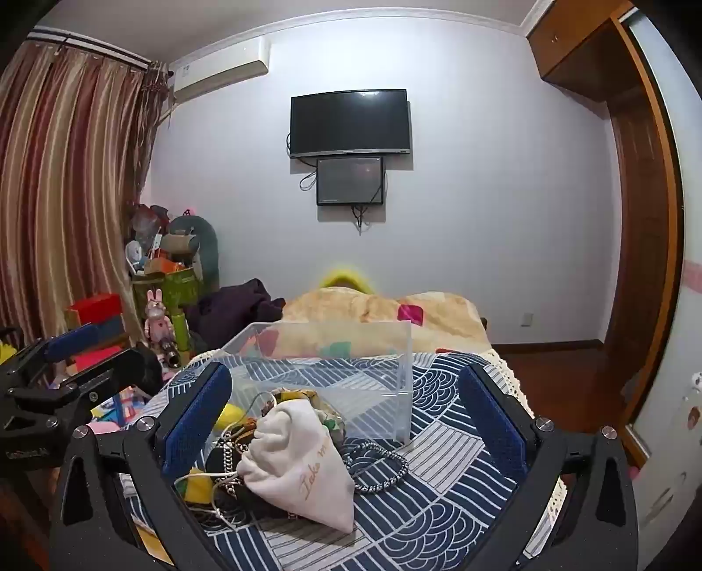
For point (x=179, y=297) and point (x=438, y=298), which is farther from the camera?

Point (x=179, y=297)

Please compute the straight-line distance between point (x=297, y=185) and point (x=179, y=297). [centimetres]

103 cm

From the camera's point of view, is point (x=140, y=189) more than 100 cm away? (yes/no)

Yes

